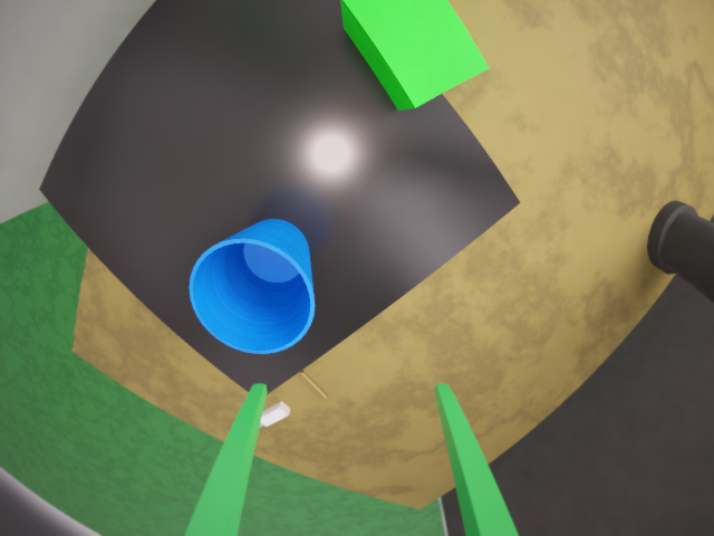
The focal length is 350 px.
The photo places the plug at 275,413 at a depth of 15.4 inches.
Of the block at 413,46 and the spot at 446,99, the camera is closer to the block at 413,46.
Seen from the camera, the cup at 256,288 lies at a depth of 12.2 inches.
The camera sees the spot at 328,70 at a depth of 10.0 inches.
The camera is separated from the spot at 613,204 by 11.9 inches.
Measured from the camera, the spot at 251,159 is 11.1 inches away.
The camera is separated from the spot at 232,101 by 10.3 inches.
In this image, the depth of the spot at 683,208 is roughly 11.0 inches.
